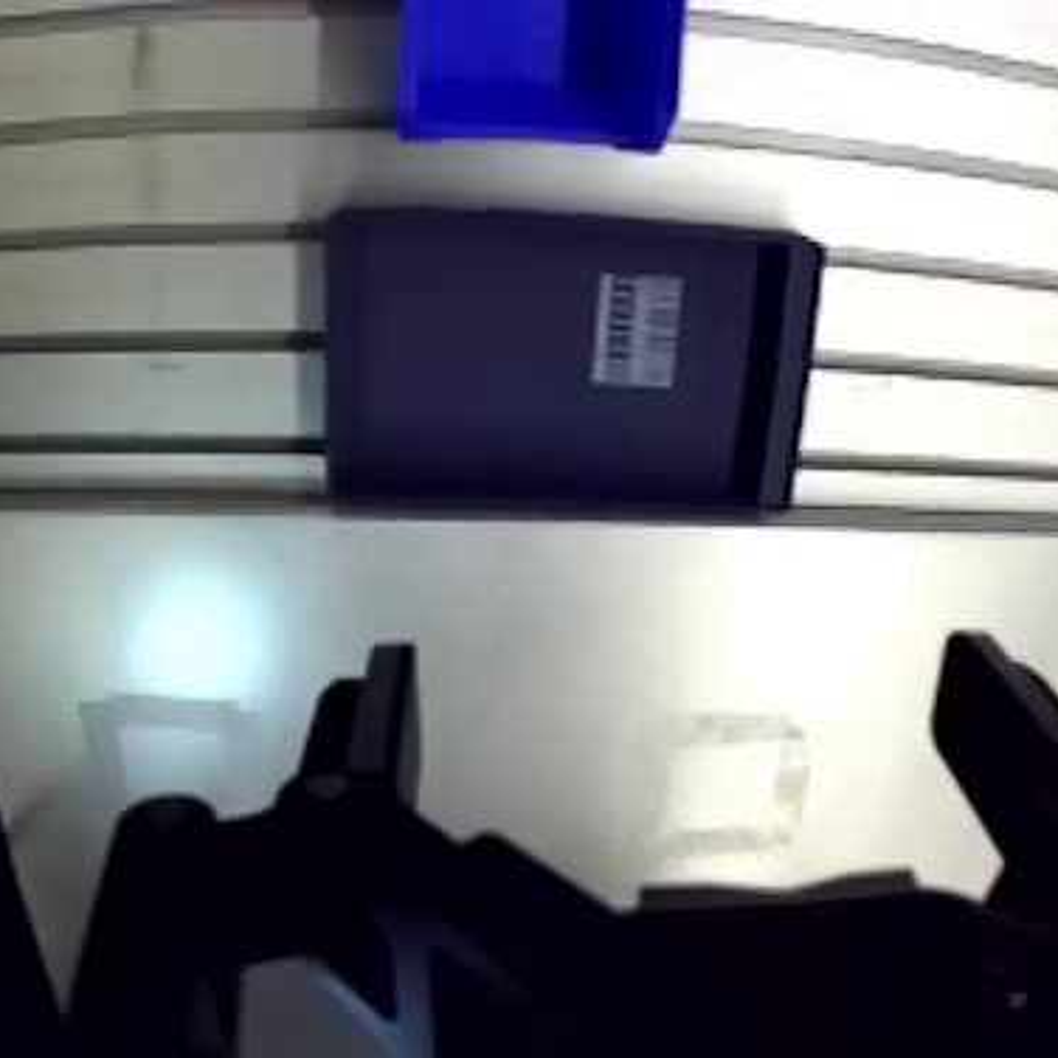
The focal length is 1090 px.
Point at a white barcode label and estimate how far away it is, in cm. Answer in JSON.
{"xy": [640, 299], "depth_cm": 46.3}
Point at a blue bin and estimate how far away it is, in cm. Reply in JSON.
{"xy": [521, 68], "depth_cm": 42.3}
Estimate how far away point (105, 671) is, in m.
0.530
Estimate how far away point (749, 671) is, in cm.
53.9
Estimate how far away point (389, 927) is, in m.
0.107
